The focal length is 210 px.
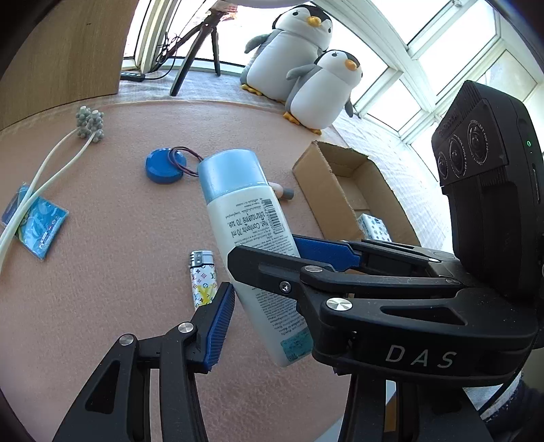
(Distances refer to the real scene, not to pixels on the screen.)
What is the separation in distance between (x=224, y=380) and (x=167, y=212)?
0.171 metres

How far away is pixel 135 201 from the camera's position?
0.602ft

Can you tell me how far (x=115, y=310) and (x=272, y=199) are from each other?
0.515 ft

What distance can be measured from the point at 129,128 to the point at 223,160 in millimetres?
224

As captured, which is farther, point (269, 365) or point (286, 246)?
point (269, 365)

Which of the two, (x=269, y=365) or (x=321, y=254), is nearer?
(x=321, y=254)

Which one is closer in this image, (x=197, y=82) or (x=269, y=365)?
(x=269, y=365)

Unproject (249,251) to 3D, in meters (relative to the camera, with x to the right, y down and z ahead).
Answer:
(-0.012, 0.009, 0.099)

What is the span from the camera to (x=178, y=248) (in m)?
0.186

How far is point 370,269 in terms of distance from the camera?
0.126 metres

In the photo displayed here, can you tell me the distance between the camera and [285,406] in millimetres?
151

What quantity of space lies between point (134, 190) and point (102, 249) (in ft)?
0.242

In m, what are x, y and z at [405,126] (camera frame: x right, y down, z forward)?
(0.987, -0.782, 1.187)

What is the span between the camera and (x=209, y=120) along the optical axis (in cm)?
30.1

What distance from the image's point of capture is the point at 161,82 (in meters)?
0.304

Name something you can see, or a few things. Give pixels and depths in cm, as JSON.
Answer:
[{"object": "blue lid", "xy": [163, 165], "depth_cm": 20.6}, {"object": "patterned lighter", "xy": [203, 282], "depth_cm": 17.2}]

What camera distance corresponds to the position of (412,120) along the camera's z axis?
112.6cm

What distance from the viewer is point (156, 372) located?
4.81 inches
